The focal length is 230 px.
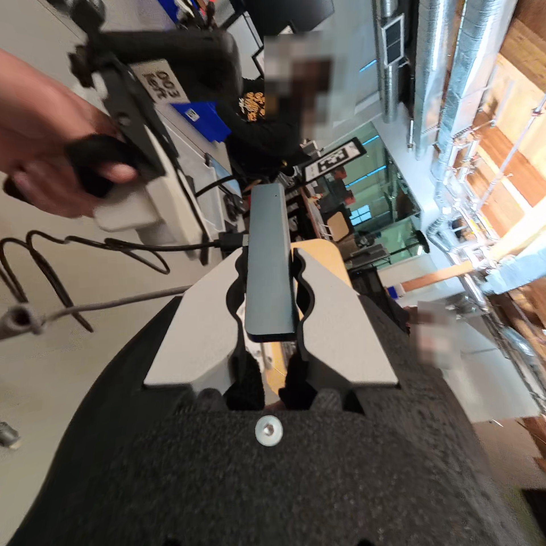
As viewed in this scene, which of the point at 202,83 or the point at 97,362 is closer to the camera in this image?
the point at 202,83

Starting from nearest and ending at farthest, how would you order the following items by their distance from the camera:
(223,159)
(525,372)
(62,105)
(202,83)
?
1. (62,105)
2. (202,83)
3. (223,159)
4. (525,372)

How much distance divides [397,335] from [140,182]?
173mm

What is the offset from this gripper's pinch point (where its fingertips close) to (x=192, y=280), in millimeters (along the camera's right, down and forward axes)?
(-188, 34, 389)

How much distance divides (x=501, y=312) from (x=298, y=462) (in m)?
6.434

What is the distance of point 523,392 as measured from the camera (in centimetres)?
466.2

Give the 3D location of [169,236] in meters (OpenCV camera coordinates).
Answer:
(-0.092, -0.032, 0.205)

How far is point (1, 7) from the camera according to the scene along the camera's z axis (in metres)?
0.388

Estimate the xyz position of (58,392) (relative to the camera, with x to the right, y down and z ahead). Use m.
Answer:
(-0.255, 0.142, 0.272)

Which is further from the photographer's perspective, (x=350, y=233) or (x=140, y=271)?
(x=350, y=233)

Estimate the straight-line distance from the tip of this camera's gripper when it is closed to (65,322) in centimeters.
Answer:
32.2

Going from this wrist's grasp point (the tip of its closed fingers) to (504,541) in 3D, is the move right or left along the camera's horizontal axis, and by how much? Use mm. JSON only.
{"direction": "right", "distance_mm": 40}

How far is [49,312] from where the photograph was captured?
292 millimetres

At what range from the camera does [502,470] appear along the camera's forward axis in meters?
4.935

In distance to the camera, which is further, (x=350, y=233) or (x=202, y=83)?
(x=350, y=233)

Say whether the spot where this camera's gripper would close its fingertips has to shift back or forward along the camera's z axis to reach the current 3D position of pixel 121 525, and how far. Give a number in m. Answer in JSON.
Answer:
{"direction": "back", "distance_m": 0.114}

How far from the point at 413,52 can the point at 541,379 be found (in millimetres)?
5946

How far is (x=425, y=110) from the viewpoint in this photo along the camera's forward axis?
12.649 feet

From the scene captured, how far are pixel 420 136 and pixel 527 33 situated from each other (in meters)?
1.881

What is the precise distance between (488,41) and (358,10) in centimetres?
286.1

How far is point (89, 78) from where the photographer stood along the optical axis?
0.175 meters

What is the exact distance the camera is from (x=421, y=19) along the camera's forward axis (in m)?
2.891

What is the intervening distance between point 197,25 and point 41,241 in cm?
131.0

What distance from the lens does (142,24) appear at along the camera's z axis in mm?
821

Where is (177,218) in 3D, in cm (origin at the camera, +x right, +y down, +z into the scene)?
(-6.3, -3.6, 15.2)

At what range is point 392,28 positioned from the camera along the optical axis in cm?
374.3

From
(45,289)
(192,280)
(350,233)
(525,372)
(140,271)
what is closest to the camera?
(45,289)
